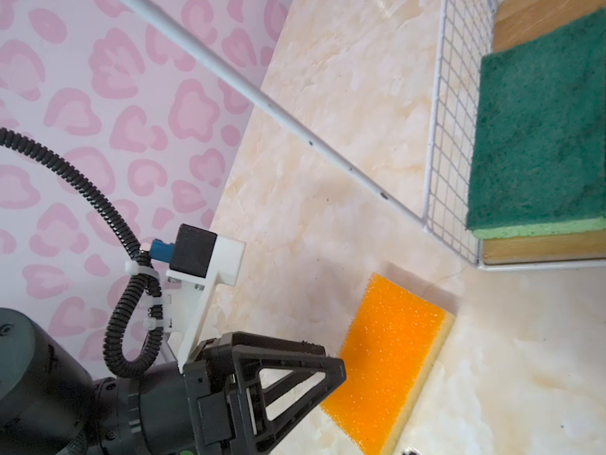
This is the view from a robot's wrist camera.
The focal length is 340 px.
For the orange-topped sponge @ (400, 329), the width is 7.1 centimeters.
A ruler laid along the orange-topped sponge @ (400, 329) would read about 11.3 centimeters.
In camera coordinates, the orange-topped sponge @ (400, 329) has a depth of 25.1 centimeters.
